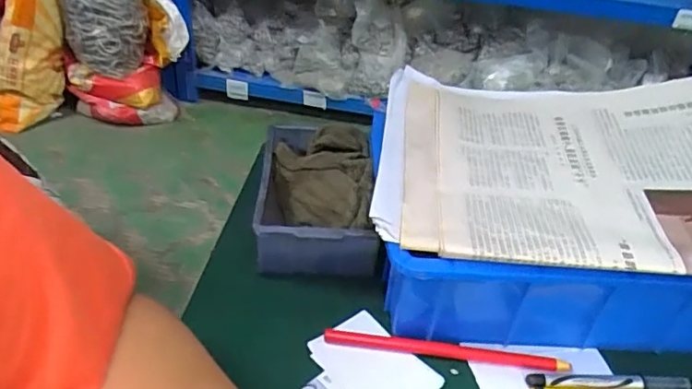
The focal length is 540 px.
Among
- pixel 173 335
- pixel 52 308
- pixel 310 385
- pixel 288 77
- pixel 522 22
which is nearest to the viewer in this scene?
pixel 52 308

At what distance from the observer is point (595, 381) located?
36.2 cm

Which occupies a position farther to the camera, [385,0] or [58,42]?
[58,42]

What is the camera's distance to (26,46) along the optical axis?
2.25 metres

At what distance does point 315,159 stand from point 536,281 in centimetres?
20.2

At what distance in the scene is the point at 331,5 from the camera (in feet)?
7.58

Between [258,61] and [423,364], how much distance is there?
238.6 cm

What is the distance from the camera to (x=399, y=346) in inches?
14.79

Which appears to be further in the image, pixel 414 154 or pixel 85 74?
pixel 85 74

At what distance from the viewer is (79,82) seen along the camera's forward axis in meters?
2.36

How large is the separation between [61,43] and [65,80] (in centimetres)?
17.9

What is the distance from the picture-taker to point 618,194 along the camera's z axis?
0.36 meters

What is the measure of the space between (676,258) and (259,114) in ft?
7.42

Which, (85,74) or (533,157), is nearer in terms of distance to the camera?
(533,157)

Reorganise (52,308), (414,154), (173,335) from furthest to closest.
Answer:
(414,154) → (173,335) → (52,308)

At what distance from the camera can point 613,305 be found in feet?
1.16

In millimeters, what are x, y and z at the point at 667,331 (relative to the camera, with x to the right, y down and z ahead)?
(223, 95, 377)

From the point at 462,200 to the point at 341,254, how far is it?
0.333 feet

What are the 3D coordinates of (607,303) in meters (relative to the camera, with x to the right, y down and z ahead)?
(0.170, 0.071, 0.353)

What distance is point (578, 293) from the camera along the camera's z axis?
345 millimetres

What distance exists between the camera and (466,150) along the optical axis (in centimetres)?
40.8

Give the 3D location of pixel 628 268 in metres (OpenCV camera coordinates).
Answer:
(0.162, 0.043, 0.312)

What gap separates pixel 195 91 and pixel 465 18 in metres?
1.36
